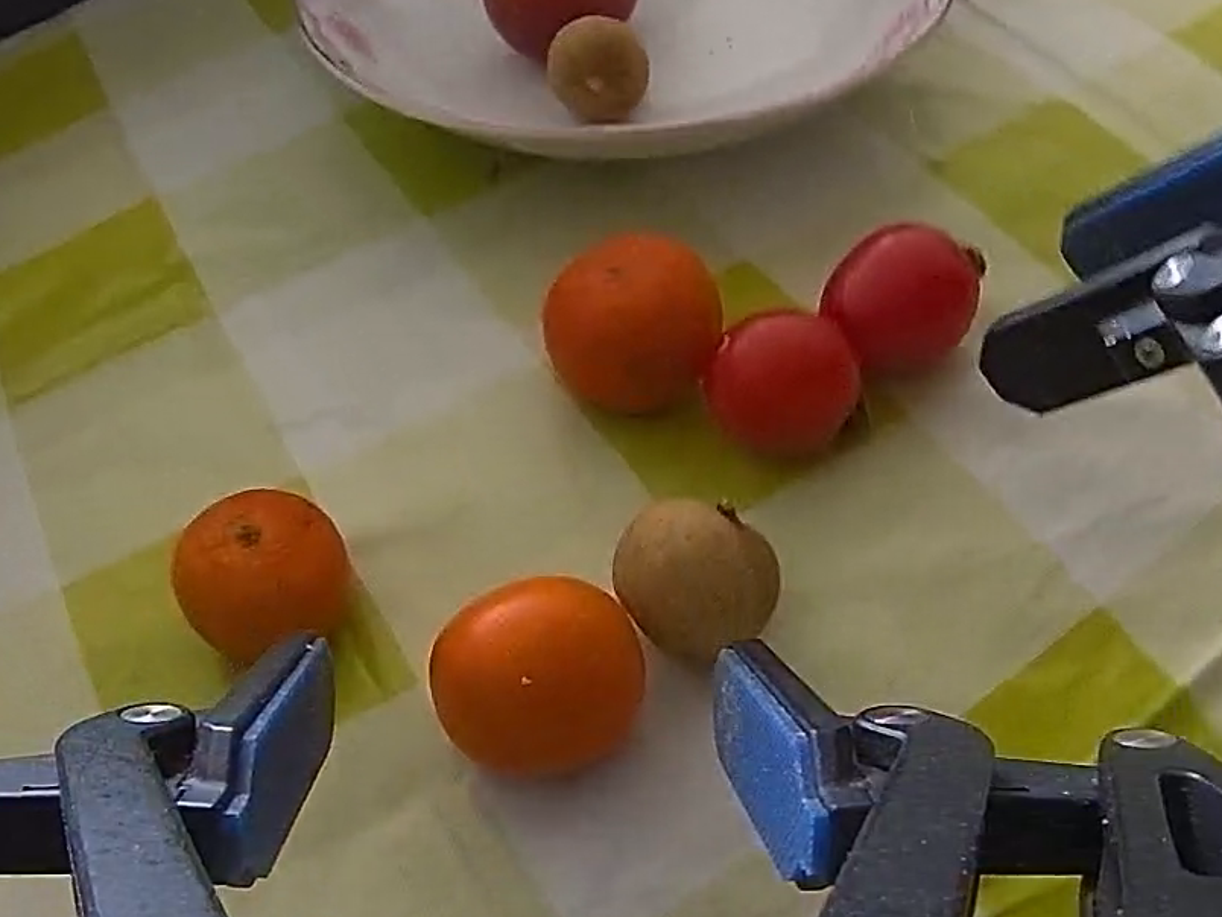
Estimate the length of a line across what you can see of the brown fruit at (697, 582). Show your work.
Physical span ≈ 2.9 cm
Opposite edges: (625, 530), (763, 630)
Apparent span = √((763 - 625)² + (630 - 530)²) = 170 px
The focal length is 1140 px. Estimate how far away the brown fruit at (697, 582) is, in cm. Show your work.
Depth = focal length × physical span / apparent span = 1140 × 2.9 / 170 = 19.4 cm
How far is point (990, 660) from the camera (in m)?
0.187
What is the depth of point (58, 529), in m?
0.226
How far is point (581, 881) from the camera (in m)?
0.170
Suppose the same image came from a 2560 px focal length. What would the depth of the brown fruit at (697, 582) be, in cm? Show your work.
Depth = focal length × physical span / apparent span = 2560 × 2.9 / 170 = 43.7 cm
